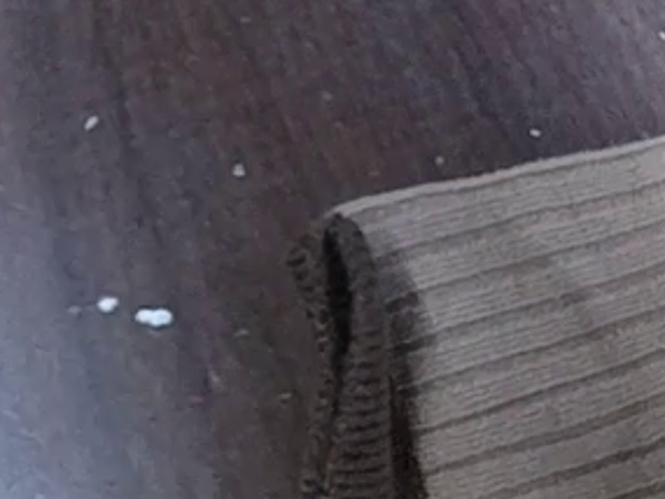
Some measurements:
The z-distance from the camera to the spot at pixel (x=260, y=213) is 11.9 cm.
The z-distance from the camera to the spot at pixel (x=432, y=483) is 11.2 cm.
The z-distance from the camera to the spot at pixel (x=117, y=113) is 12.0 cm.
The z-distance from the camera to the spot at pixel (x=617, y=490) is 11.5 cm.
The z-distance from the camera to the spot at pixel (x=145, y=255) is 11.6 cm.
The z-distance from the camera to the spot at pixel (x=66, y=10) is 12.3 cm.
